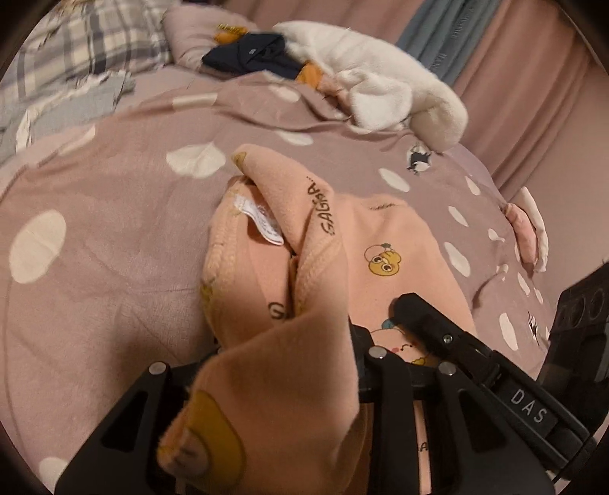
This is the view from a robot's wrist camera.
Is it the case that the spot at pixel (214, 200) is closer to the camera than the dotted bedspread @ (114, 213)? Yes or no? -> No
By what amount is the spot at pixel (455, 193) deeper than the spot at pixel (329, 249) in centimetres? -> 39.6
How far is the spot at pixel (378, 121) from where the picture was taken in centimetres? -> 43.7
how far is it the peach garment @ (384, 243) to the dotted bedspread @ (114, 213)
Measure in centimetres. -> 20.4
